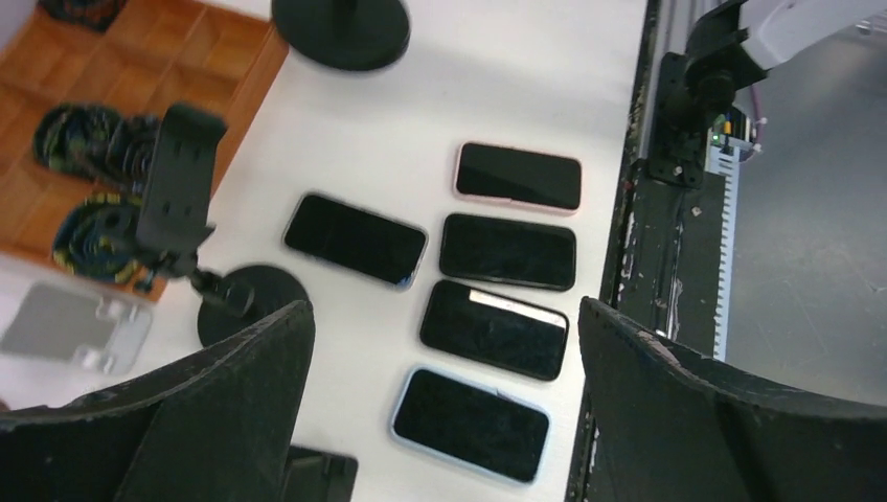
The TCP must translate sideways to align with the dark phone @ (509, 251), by 69 millimetres to the right.
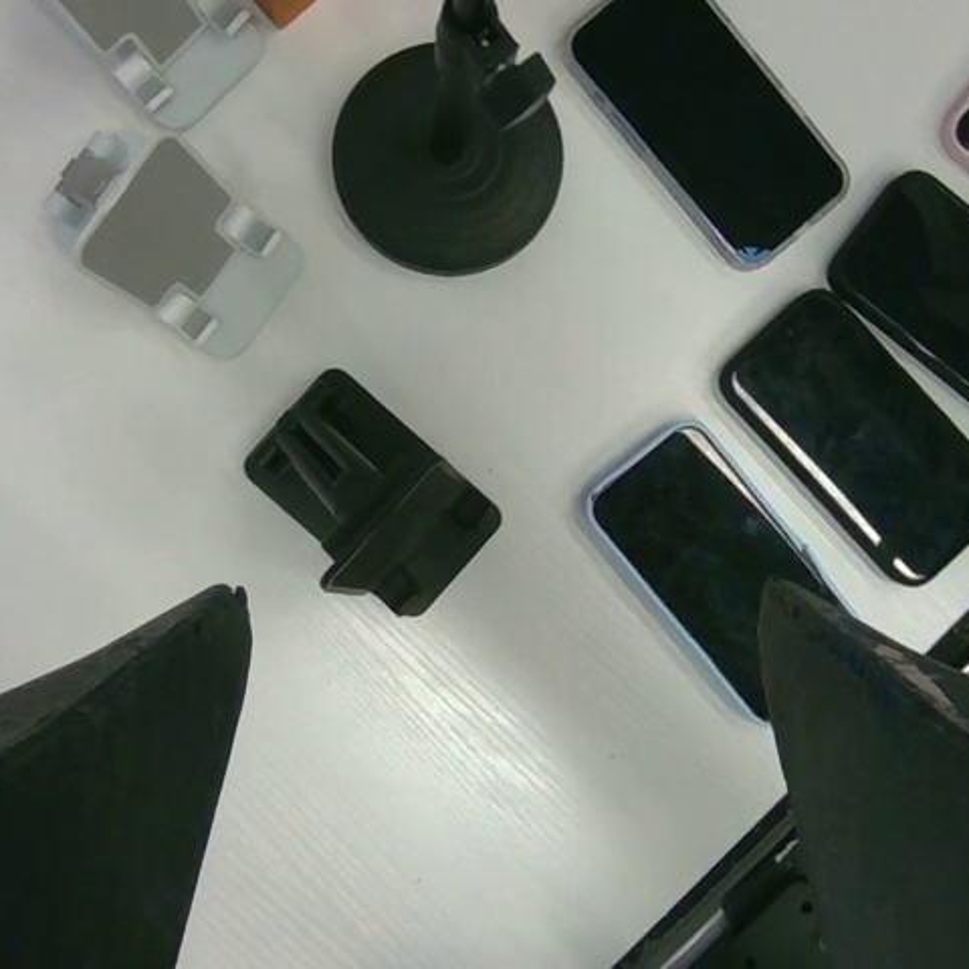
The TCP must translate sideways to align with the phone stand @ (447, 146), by 26 millimetres to the left.
